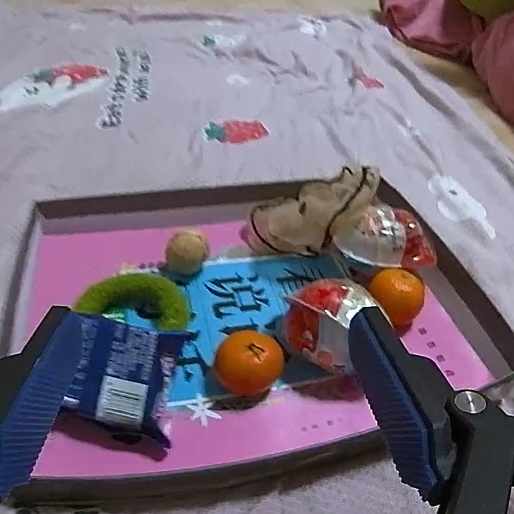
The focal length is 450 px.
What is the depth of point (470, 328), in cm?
26.7
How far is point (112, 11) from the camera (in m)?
0.893
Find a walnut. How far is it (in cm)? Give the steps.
Position in the image: (187, 249)
Edge pixels: (181, 275), (192, 228)
Size in the image = sqrt((192 - 181)^2 + (275 - 228)^2) = 48 px
True size ≈ 3.5 cm
Depth = focal length * true size / size in the image = 450 * 3.5 / 48 = 32.8 cm
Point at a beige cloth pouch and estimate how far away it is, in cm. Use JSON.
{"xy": [310, 210], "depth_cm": 30.0}
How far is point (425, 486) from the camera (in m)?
0.061
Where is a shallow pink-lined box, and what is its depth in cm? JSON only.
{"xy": [479, 300], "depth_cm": 26.3}
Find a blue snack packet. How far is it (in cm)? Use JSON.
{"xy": [119, 375], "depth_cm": 20.4}
